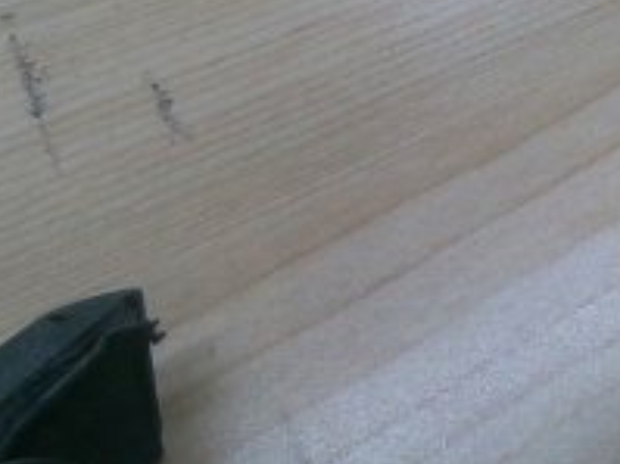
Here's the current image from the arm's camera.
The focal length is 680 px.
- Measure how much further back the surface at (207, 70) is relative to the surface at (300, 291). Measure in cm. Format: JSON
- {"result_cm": 2.6}
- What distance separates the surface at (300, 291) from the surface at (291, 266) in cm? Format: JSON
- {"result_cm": 0.5}
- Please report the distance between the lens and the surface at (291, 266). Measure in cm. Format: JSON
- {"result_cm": 11.0}
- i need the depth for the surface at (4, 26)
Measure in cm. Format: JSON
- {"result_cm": 14.5}
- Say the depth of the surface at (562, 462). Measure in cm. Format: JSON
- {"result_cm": 8.9}
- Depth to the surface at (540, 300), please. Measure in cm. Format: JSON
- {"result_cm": 10.1}
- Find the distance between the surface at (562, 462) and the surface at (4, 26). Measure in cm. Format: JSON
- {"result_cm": 13.2}
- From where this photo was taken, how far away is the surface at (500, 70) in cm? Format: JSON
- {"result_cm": 12.5}
